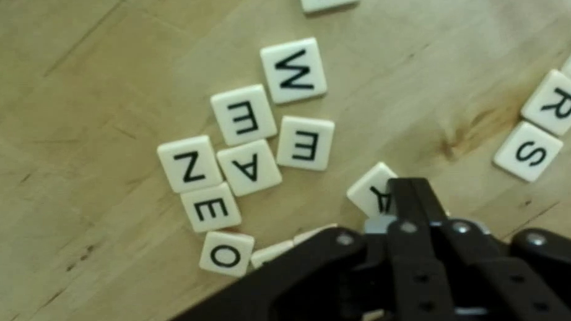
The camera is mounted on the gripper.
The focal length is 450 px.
camera to the table at x=78, y=93 distance pls
Report lengths in inches. Roughly is fine.
Answer: About 6 inches
camera to pixel x=22, y=297 longer than camera to pixel x=309, y=58?
Answer: Yes
What's the camera depth reading for pixel x=293, y=170? Report lengths in inches. Roughly is fine.
Answer: About 7 inches
how far away is pixel x=152, y=115 from the camera in this shot
Report lengths in inches. Roughly is fine.
Answer: About 6 inches
Depth to pixel x=372, y=28, please. Report lengths in inches. Roughly is fine.
Answer: About 6 inches
Does pixel x=129, y=177 fall at a range of less than 10 inches from the camera?
Answer: Yes
